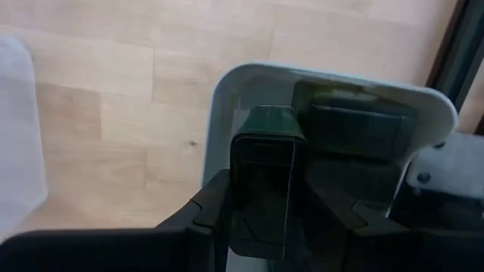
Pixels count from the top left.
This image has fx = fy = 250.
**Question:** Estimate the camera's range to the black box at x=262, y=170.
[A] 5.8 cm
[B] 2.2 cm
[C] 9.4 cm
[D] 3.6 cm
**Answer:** [C] 9.4 cm

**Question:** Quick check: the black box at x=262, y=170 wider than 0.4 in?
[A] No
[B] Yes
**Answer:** [B] Yes

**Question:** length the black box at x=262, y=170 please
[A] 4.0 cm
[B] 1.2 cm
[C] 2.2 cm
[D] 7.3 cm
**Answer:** [D] 7.3 cm

